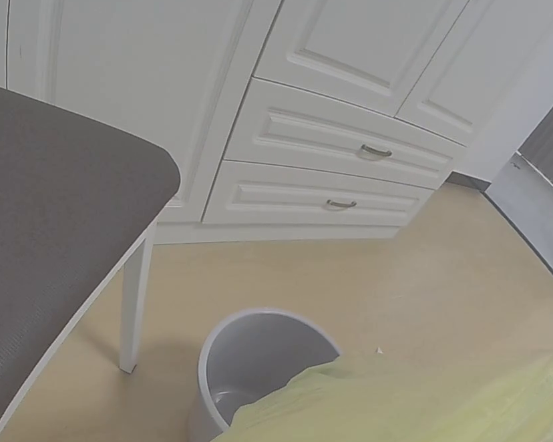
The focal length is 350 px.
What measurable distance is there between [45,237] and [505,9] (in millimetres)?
1011

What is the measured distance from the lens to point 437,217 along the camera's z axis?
1700mm

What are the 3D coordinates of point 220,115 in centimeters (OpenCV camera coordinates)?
(-10.5, -20.3, 65.8)

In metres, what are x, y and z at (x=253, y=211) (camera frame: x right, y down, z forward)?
(-0.058, -0.025, 0.884)

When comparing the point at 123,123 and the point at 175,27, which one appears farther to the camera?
the point at 123,123

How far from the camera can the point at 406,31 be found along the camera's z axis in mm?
672

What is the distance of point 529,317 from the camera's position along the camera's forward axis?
4.483 ft

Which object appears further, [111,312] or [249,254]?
[249,254]

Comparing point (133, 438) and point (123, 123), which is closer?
point (133, 438)

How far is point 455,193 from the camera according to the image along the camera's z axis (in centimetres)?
215.4

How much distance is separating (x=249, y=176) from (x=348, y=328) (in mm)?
461

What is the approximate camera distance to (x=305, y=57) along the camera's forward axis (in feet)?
2.10

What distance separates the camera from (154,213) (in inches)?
11.57

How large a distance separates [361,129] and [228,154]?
328mm

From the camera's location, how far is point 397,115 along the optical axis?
840mm

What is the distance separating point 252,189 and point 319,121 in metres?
0.22

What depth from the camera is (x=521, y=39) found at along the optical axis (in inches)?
30.94

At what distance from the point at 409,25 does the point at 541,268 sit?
2096mm

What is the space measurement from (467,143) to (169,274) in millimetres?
976

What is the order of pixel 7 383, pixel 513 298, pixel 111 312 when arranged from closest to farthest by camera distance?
pixel 7 383
pixel 111 312
pixel 513 298

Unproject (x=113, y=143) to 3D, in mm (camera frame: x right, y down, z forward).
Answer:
(-156, -79, 321)

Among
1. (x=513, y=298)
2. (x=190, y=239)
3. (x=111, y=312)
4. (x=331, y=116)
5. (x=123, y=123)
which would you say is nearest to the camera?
(x=123, y=123)

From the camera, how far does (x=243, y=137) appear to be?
715 mm
